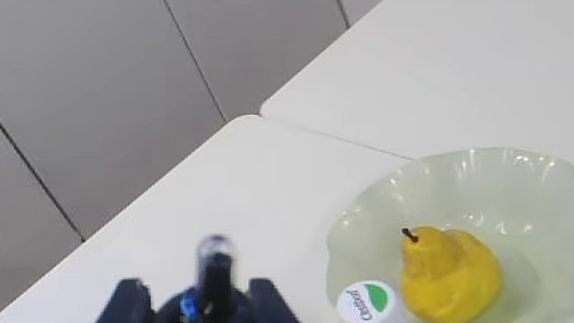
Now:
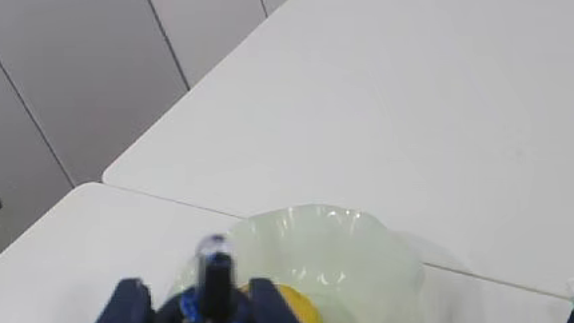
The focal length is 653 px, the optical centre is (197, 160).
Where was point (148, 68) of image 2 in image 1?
[307, 3]
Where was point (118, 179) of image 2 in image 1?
[276, 112]
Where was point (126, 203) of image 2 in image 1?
[284, 137]
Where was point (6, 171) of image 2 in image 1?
[162, 102]
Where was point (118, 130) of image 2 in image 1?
[272, 66]
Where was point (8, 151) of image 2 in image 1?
[166, 82]
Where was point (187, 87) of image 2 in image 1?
[346, 23]
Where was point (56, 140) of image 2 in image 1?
[211, 74]
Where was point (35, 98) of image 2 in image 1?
[193, 30]
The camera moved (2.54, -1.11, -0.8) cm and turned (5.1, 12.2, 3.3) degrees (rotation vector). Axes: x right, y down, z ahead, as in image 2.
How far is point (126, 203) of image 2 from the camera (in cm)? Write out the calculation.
Same point in image 1: (284, 137)
Lens distortion: small
Without the rotation = (284, 137) rotated by (-5.1, -12.2, -3.3) degrees = (145, 194)
Disparity in x = 145 - 126 = 19 px
Pixels from centre = 145 - 197 = -52 px
Depth = (focal length · move right - pixels from centre · move ahead) / disparity = (653 · 2.54 - (-52) · (-0.8)) / 19 = (1658.62 - 41.6) / 19 = 1617.02 / 19 = 85.1 cm
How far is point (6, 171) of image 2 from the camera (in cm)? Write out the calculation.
Same point in image 1: (162, 102)
Lens distortion: small
Without the rotation = (162, 102) rotated by (-5.1, -12.2, -3.3) degrees = (17, 166)
Disparity in x = 17 - 6 = 11 px
Pixels from centre = 17 - 197 = -180 px
Depth = (focal length · move right - pixels from centre · move ahead) / disparity = (653 · 2.54 - (-180) · (-0.8)) / 11 = (1658.62 - 144) / 11 = 1514.62 / 11 = 137.7 cm
